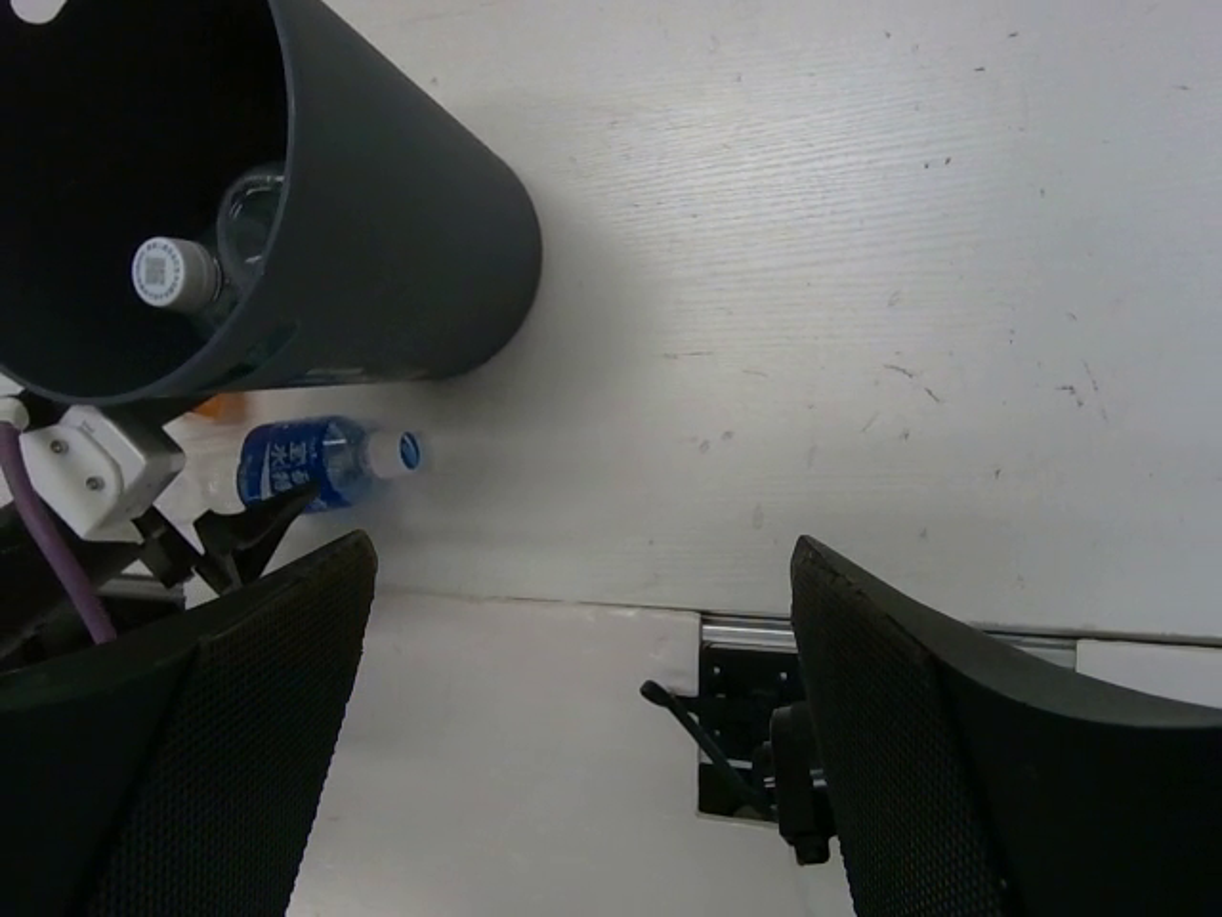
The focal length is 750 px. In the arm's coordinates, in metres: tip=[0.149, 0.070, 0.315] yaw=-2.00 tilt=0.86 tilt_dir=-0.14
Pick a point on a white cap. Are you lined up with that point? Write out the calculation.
White cap: pixel (176, 272)
Going straight down, the gripper lands at: (767, 464)
Error right in the image ≈ -0.225 m
Error up in the image ≈ 0.086 m
Image right, in the arm's axes = (cos(yaw), sin(yaw)) = (cos(-2.00), sin(-2.00)) = (-0.416, -0.909)
Image up, in the arm's axes = (-sin(yaw), cos(yaw)) = (0.909, -0.416)
Move = error right × image right + error up × image up = -0.225 × (-0.416, -0.909) + 0.086 × (0.909, -0.416) = (0.172, 0.169) m
Target = tip + move = (0.149, 0.070) + (0.172, 0.169) = (0.321, 0.239) m
Length of the move = √(0.172² + 0.169²) = 0.241 m
Lined up (within 0.02 m)? 0.241 ≥ 0.02, so no
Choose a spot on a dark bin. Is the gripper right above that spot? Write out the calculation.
Dark bin: pixel (138, 104)
Going straight down, the gripper lands at: (767, 464)
Error right in the image ≈ -0.270 m
Error up in the image ≈ 0.170 m
Image right, in the arm's axes = (cos(yaw), sin(yaw)) = (cos(-2.00), sin(-2.00)) = (-0.416, -0.909)
Image up, in the arm's axes = (-sin(yaw), cos(yaw)) = (0.909, -0.416)
Move = error right × image right + error up × image up = -0.270 × (-0.416, -0.909) + 0.170 × (0.909, -0.416) = (0.267, 0.175) m
Target = tip + move = (0.149, 0.070) + (0.267, 0.175) = (0.416, 0.245) m
Length of the move = √(0.267² + 0.175²) = 0.319 m
Lined up (within 0.02 m)? 0.319 ≥ 0.02, so no
